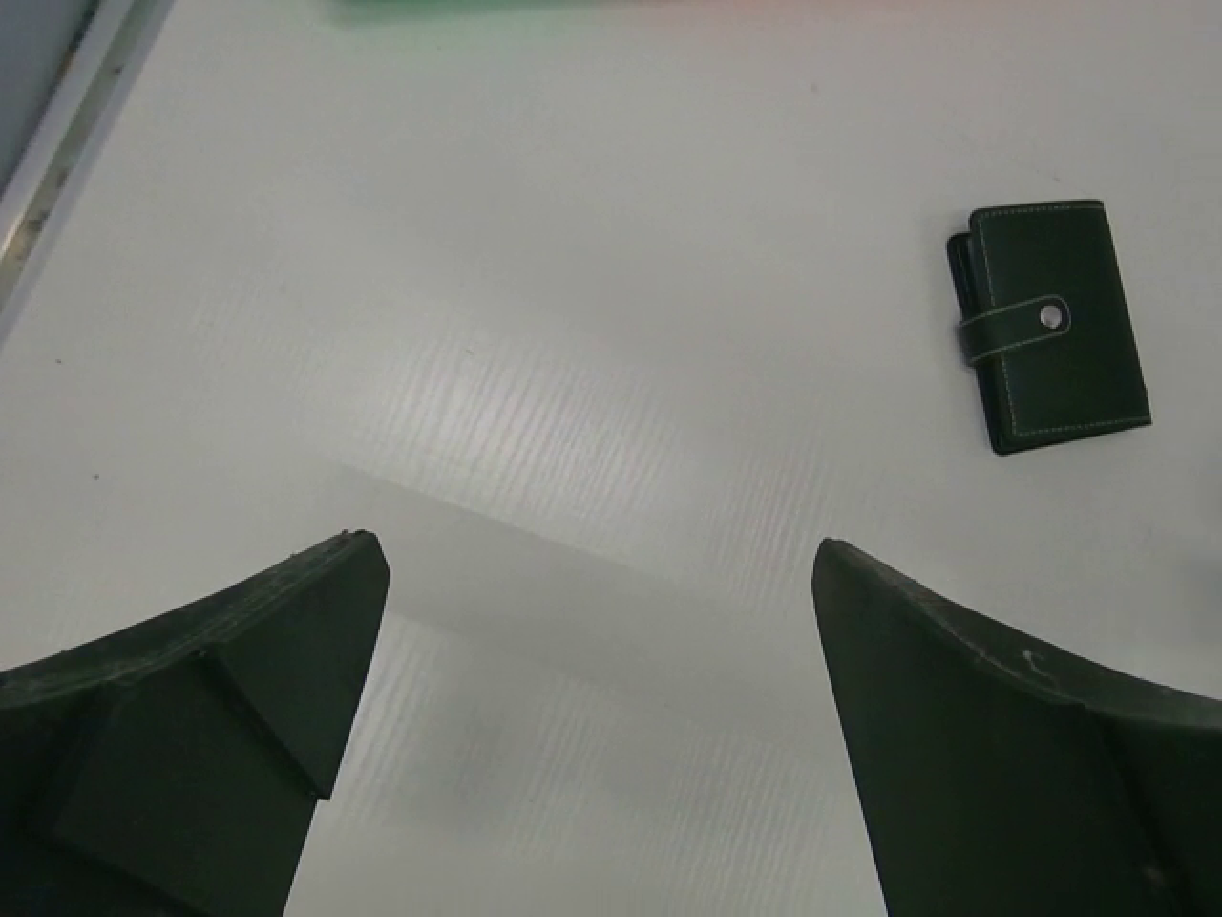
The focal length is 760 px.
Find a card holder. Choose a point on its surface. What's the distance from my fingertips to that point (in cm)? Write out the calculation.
Where the fingertips would meet: at (582, 538), depth ≈ 15.0 cm
Card holder: at (1045, 329), depth ≈ 32.1 cm
Ahead = object depth - fingertip depth = 32.1 - 15.0 = 17.1 cm
Right of the fingertips ≈ 19.5 cm
Down from the fingertips ≈ -7.1 cm
Distance = √(ahead² + right² + down²) = √(17.1² + 19.5² + (-7.1)²) = 26.9 cm
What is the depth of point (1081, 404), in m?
0.324
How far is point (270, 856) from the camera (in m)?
0.105
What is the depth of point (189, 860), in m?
0.086
